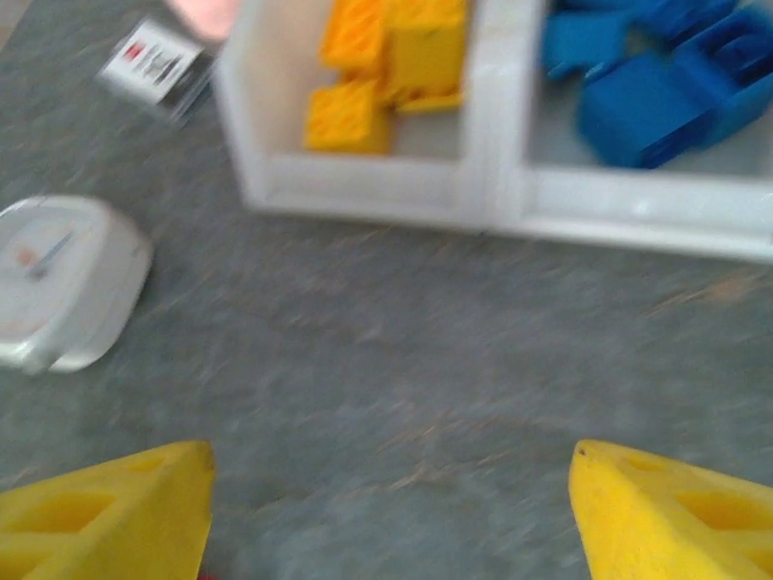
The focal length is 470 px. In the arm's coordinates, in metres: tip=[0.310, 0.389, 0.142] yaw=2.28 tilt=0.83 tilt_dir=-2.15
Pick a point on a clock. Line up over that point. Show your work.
Clock: pixel (76, 259)
Going straight down, the gripper lands at: (473, 456)
Gap right in the picture ~ -0.199 m
Gap up in the picture ~ 0.098 m
Picture right, in the arm's axes = (cos(yaw), sin(yaw)) = (cos(2.28), sin(2.28)) = (-0.651, 0.759)
Picture up, in the arm's axes = (-sin(yaw), cos(yaw)) = (-0.759, -0.651)
Move = gap right * picture right + gap up * picture up = -0.199 * (-0.651, 0.759) + 0.098 * (-0.759, -0.651) = (0.055, -0.215) m
Target = tip + move = (0.310, 0.389) + (0.055, -0.215) = (0.365, 0.174) m
Length of the move = sqrt(0.055**2 + (-0.215)**2) = 0.222 m
Lined up to begin with (within 0.02 m)? 0.222 >= 0.02, so no
